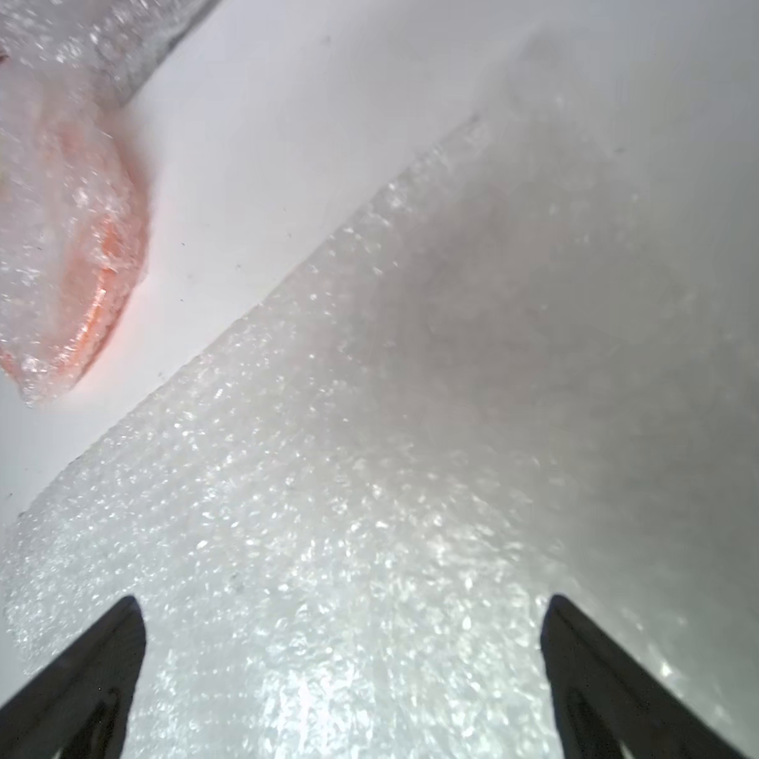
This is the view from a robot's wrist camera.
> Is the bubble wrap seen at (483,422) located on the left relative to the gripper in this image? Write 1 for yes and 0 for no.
0
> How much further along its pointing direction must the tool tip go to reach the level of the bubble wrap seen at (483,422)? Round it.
2 in
